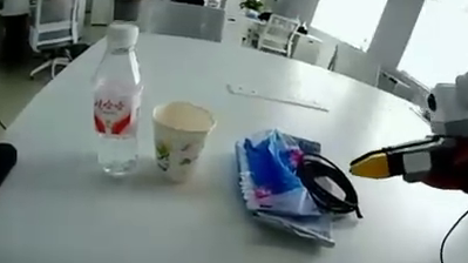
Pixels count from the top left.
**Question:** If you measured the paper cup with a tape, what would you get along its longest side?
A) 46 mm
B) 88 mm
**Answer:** B) 88 mm

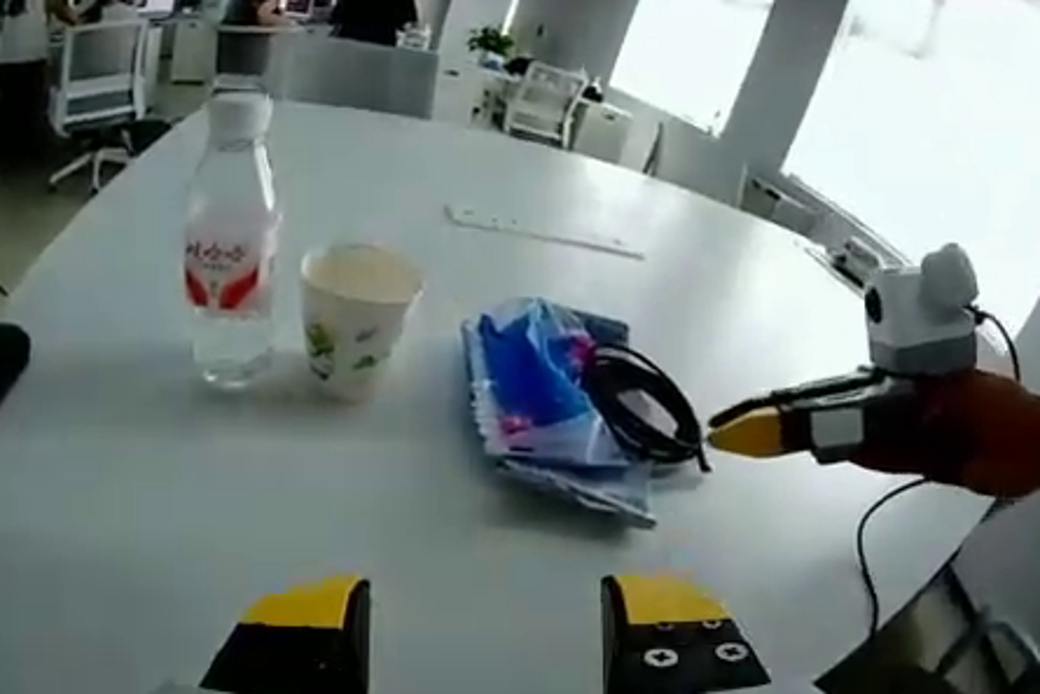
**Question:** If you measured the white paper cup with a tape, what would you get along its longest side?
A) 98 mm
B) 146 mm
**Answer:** A) 98 mm

